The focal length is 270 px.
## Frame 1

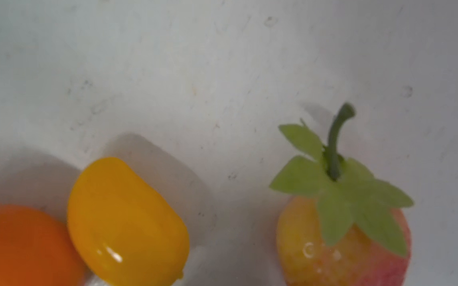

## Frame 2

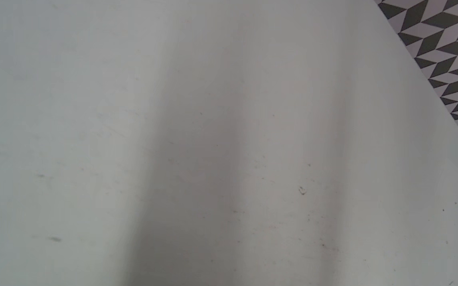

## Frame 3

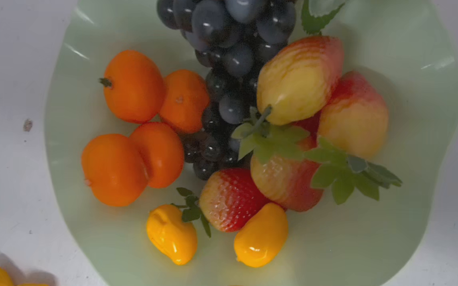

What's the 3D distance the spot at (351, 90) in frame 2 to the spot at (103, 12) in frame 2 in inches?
~7.7 inches

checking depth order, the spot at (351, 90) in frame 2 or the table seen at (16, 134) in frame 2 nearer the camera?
the table seen at (16, 134) in frame 2

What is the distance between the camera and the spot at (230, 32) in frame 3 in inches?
~5.1 inches

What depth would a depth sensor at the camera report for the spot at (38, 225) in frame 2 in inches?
~2.7 inches

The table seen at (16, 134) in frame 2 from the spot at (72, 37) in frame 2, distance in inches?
~1.4 inches

